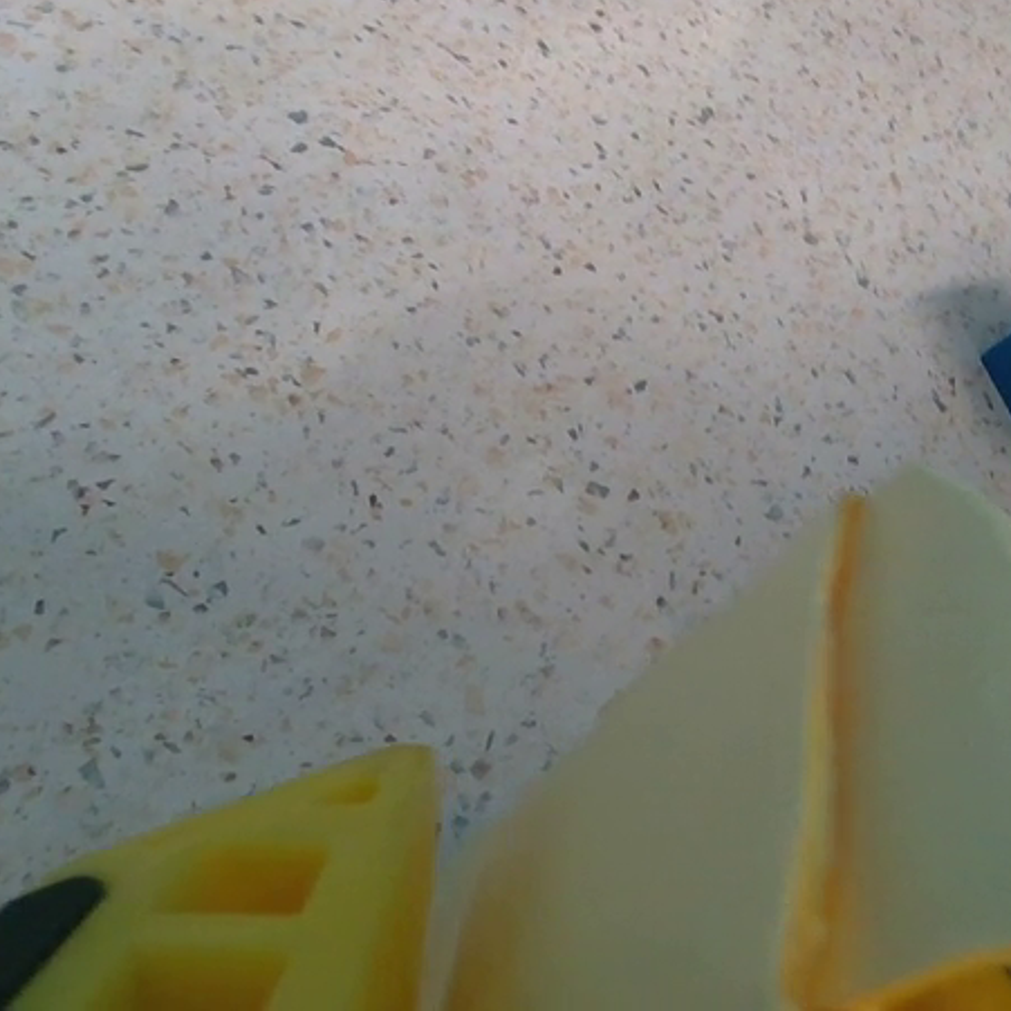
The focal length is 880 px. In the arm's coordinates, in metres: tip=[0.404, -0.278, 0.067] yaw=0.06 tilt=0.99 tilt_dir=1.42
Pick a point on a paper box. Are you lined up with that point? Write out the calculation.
Paper box: at (956, 696)
Spot straight below the gripper: (418, 837)
Gap right in the image ≈ 0.019 m
Gap up in the image ≈ 0.002 m
Image right, in the arm's axes = (cos(yaw), sin(yaw)) = (cos(0.06), sin(0.06)) = (0.998, 0.060)
Image up, in the arm's axes = (-sin(yaw), cos(yaw)) = (-0.060, 0.998)
Move = gap right × image right + gap up × image up = 0.019 × (0.998, 0.060) + 0.002 × (-0.060, 0.998) = (0.019, 0.003) m
New position = tip + move = (0.404, -0.278) + (0.019, 0.003) = (0.423, -0.275) m
Distance to move = √(0.019² + 0.003²) = 0.019 m
Lined up (within 0.02 m)? 0.019 < 0.02, so yes
